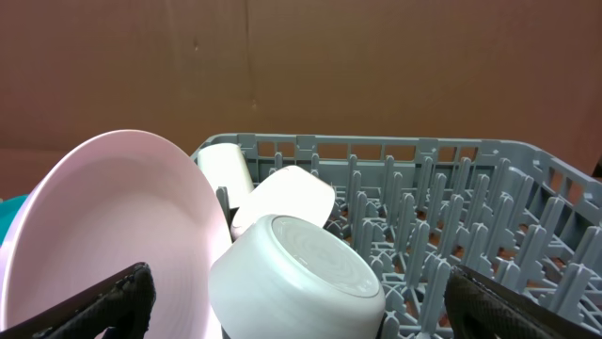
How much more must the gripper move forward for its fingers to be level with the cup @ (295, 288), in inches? 1.8 in
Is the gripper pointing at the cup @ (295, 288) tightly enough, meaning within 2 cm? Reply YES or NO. NO
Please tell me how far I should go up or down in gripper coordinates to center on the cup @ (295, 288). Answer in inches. down 2.0 in
